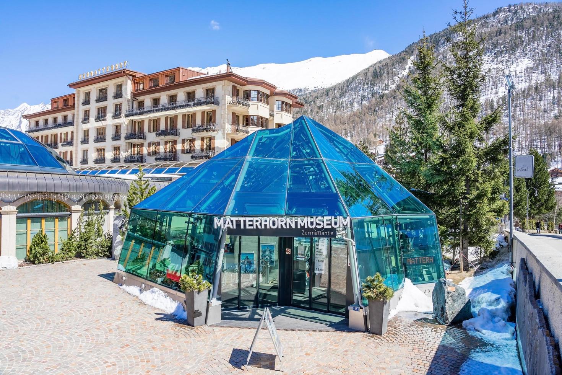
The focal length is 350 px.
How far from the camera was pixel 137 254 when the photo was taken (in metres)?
15.5

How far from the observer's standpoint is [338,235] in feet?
38.8

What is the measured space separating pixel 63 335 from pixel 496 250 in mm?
25109

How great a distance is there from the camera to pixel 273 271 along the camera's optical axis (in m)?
13.6

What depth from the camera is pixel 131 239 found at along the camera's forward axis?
1614 centimetres

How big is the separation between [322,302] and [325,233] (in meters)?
3.17

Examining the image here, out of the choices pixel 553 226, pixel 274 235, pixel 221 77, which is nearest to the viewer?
pixel 274 235

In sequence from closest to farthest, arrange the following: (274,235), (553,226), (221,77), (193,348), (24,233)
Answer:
(193,348)
(274,235)
(24,233)
(221,77)
(553,226)

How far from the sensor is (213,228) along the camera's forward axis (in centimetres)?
1234

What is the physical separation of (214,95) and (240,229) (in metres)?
32.6

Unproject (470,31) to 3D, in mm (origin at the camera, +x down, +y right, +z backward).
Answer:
(-10022, 12241, -22562)

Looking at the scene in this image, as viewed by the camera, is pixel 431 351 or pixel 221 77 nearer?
pixel 431 351

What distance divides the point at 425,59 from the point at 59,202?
26419mm

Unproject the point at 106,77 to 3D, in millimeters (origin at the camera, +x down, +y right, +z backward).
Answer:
(-15164, -24109, -48438)

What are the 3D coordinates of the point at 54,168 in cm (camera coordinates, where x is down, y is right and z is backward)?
(-140, -1644, -2539)

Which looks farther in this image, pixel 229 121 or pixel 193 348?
pixel 229 121

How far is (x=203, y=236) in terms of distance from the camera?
12.6 meters

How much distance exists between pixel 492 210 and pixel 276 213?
15864 millimetres

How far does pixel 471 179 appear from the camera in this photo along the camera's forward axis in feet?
72.2

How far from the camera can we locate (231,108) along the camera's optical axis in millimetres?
41500

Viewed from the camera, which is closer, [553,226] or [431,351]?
[431,351]

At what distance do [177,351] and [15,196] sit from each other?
15.8 m

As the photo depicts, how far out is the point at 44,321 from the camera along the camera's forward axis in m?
11.5
